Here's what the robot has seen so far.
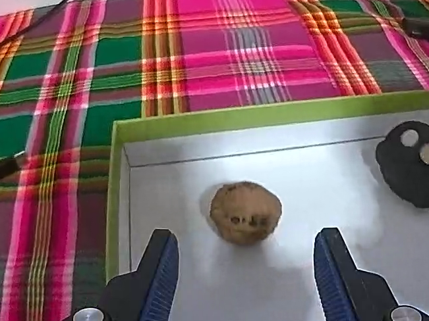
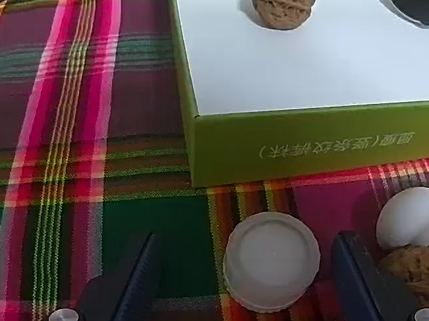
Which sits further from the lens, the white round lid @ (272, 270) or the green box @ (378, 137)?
the green box
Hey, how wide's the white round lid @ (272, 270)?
0.028 m
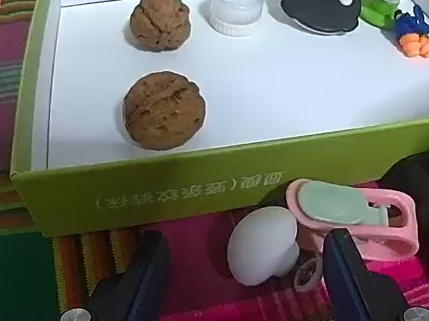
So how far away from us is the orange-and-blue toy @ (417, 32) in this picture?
0.211 m
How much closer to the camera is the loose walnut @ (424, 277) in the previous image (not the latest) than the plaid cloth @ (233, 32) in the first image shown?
0.202 m
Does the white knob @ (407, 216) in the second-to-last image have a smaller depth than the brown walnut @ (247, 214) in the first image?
yes
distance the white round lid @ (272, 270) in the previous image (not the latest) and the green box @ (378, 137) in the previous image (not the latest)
0.061 m
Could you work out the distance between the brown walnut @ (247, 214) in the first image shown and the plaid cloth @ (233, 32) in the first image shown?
0.176 m
